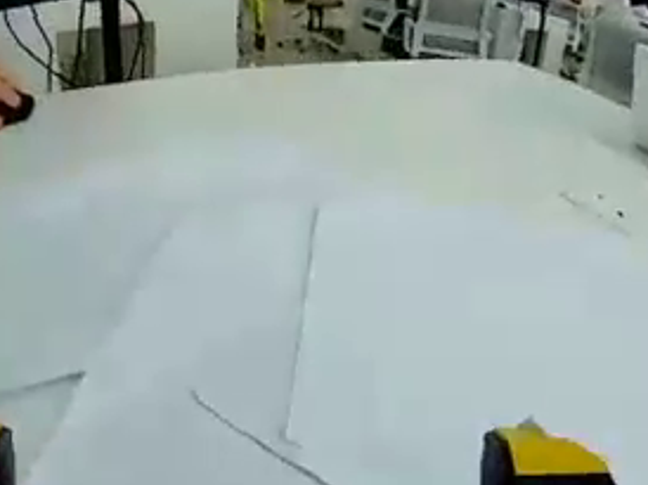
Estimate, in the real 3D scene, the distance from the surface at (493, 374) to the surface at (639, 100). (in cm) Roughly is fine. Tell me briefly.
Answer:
I get 57 centimeters.
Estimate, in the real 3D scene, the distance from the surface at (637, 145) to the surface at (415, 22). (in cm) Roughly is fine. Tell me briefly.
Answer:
I get 268 centimeters.
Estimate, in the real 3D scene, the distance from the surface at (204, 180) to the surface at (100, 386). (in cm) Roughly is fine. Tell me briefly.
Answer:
I get 21 centimeters.
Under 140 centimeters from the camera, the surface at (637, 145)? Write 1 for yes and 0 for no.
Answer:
1
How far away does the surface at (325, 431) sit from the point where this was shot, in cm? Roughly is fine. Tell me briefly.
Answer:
Looks like 20 centimeters.
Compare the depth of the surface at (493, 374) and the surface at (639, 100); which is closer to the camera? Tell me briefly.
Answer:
The surface at (493, 374) is closer to the camera.
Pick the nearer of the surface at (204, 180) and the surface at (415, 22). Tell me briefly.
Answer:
Pretty sure it's the surface at (204, 180).
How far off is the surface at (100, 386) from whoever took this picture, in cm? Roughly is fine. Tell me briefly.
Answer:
It's about 20 centimeters away.
